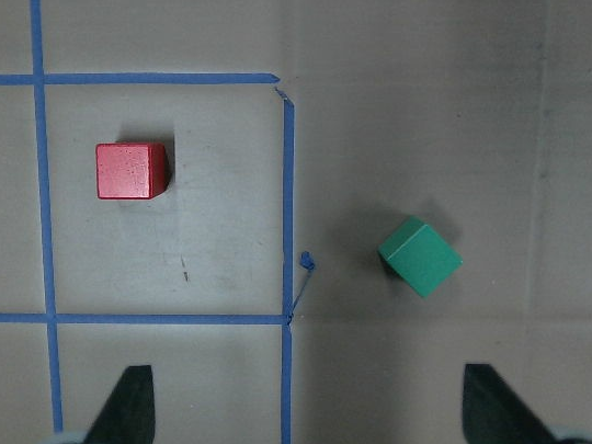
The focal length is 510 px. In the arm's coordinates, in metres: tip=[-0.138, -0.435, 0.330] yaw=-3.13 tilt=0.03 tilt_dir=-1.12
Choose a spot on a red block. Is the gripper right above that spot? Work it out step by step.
Red block: pixel (132, 169)
Going straight down, the gripper lands at: (292, 221)
Offset right in the image ≈ -0.139 m
Offset up in the image ≈ 0.057 m
Image right, in the arm's axes = (cos(yaw), sin(yaw)) = (cos(-3.13), sin(-3.13)) = (-1.000, -0.012)
Image up, in the arm's axes = (-sin(yaw), cos(yaw)) = (0.012, -1.000)
Move = offset right × image right + offset up × image up = -0.139 × (-1.000, -0.012) + 0.057 × (0.012, -1.000) = (0.140, -0.055) m
New position = tip + move = (-0.138, -0.435) + (0.140, -0.055) = (0.002, -0.490) m
Distance to move = √(0.140² + (-0.055)²) = 0.150 m
Lined up (within 0.02 m)? 0.150 ≥ 0.02, so no
